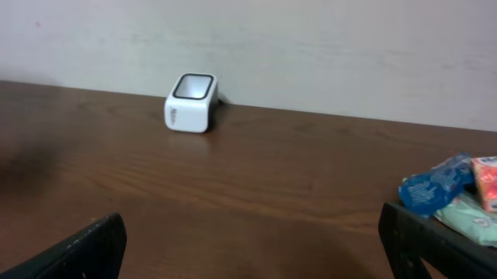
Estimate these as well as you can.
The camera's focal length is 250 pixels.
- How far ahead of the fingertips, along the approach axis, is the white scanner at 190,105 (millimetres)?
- Close to 379 mm.
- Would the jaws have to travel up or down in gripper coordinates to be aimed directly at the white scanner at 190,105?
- In the gripper's own frame, pointing straight at the white scanner at 190,105 requires the gripper to move down.
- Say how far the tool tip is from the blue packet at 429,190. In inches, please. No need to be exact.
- Estimated at 12 in.
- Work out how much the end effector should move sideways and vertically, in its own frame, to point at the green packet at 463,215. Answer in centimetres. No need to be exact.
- Aligning the claw with the green packet at 463,215 in the end effector's frame takes 25 cm to the right and 13 cm down.
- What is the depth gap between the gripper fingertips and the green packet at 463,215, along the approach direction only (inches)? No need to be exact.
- I'd say 6 in.
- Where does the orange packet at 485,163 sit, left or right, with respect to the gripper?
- right
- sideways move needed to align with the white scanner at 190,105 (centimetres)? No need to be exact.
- Roughly 11 cm to the left for the white scanner at 190,105.
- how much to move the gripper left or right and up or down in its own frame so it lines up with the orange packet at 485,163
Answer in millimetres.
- The sideways and vertical offset from the gripper's axis to the orange packet at 485,163 is 313 mm to the right and 95 mm down.
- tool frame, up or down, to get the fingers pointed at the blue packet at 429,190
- To aim directly at the blue packet at 429,190, the end effector must shift, in its own frame, down.
